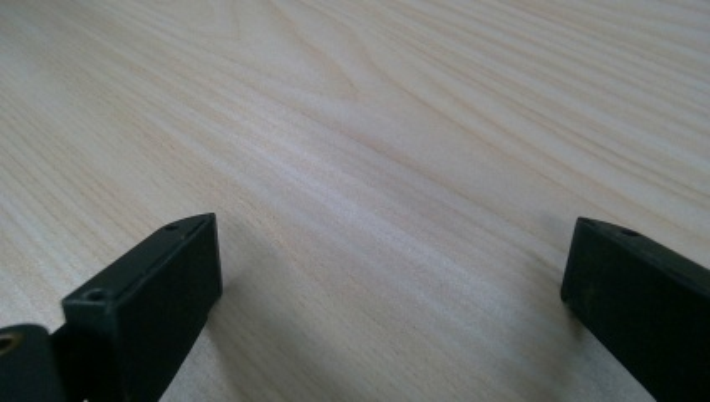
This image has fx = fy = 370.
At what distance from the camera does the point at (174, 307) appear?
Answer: 6.4 cm.
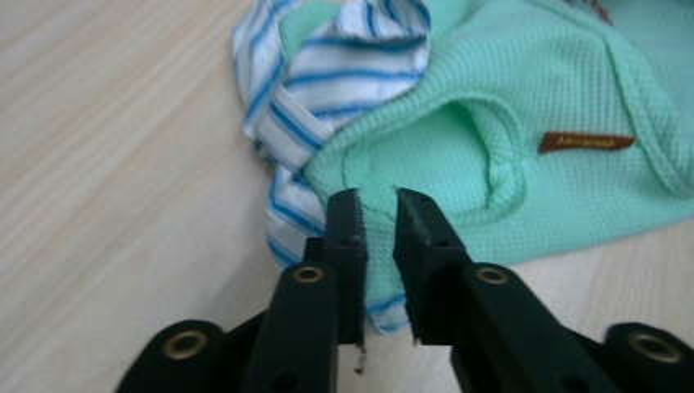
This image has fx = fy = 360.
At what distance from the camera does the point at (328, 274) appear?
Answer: 7.0 cm.
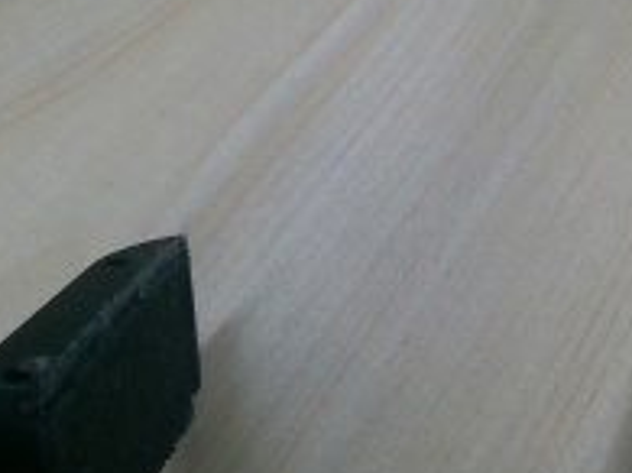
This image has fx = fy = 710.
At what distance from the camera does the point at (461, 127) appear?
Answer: 12.1 cm.
